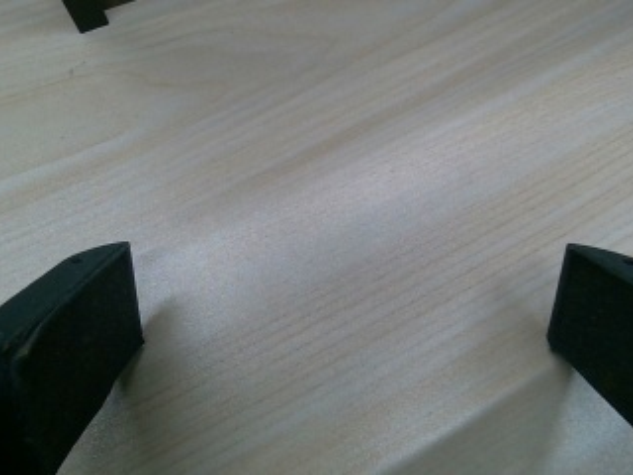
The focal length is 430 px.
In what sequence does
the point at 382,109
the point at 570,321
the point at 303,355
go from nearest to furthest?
the point at 570,321 → the point at 303,355 → the point at 382,109

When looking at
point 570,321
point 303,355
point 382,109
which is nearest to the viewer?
point 570,321

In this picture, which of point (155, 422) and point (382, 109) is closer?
point (155, 422)

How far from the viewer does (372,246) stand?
0.130m

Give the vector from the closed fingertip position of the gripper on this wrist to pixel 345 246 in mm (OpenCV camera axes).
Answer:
(2, -5, 16)

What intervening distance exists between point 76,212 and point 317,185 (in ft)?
0.251

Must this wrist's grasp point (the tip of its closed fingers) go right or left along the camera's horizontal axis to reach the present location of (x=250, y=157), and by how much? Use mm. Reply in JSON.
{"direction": "left", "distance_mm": 29}

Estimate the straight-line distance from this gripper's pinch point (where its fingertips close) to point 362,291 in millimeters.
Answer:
14

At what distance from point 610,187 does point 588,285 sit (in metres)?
0.080

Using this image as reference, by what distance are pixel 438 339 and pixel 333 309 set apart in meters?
0.030

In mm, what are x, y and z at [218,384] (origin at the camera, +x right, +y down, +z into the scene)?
(-25, 38, 110)

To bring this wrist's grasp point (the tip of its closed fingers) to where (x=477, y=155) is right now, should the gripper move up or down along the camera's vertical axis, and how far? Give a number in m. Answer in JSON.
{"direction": "up", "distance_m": 0.035}

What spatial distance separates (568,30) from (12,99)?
21.7 cm

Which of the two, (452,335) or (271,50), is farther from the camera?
(271,50)

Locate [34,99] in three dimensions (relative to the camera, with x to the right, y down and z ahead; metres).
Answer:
(-0.103, -0.050, 0.153)

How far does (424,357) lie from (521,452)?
0.031 metres

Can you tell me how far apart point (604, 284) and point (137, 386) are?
98 millimetres

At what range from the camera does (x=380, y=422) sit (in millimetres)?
108

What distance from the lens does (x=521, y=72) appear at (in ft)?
0.543

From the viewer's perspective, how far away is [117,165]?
140 mm

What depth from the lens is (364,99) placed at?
0.157 metres

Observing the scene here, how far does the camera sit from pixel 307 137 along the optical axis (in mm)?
148

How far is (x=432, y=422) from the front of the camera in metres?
0.108

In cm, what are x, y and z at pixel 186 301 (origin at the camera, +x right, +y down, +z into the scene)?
(-3.6, 1.8, 11.9)

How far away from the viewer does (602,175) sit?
14.5cm

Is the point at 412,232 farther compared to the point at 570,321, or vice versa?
the point at 412,232

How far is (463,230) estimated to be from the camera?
13.3 centimetres
